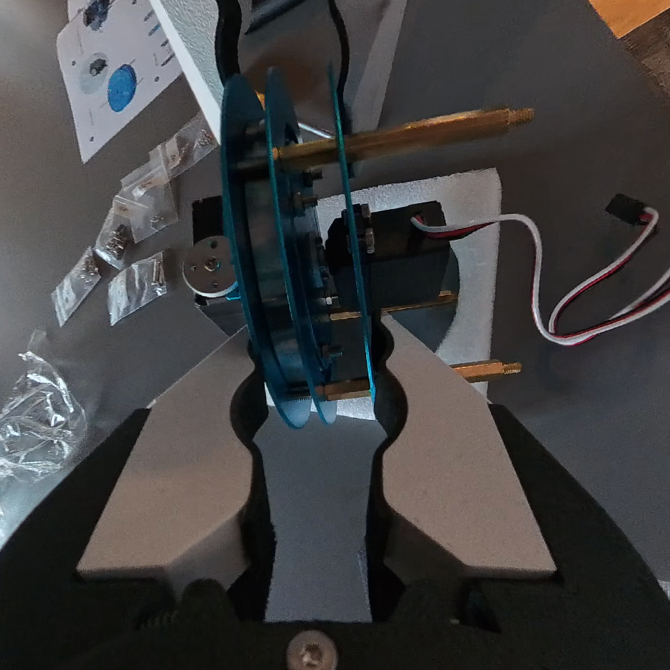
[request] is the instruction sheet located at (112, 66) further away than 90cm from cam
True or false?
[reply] False
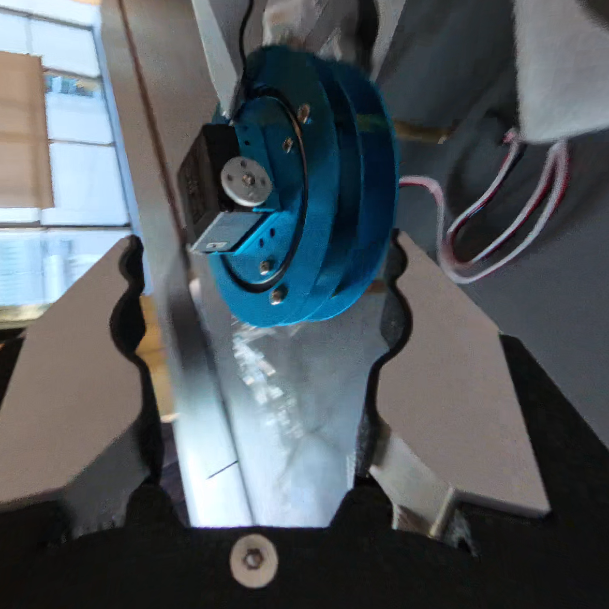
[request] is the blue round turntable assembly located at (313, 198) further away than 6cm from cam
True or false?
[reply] True
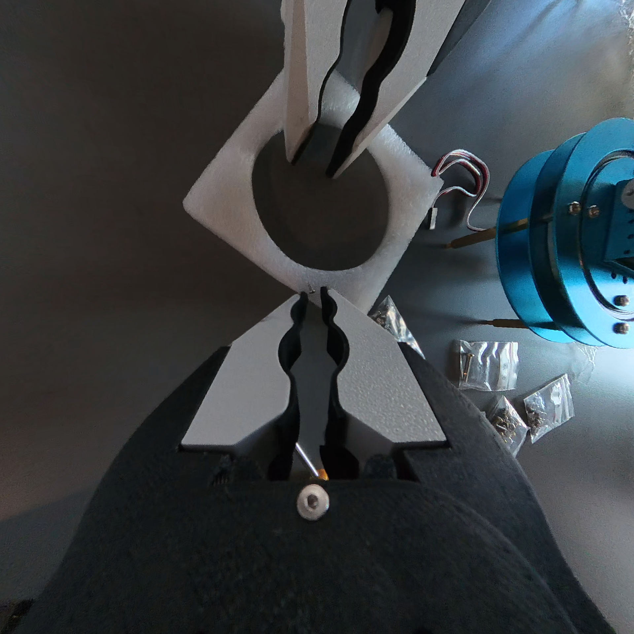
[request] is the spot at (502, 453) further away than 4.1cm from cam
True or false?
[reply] True
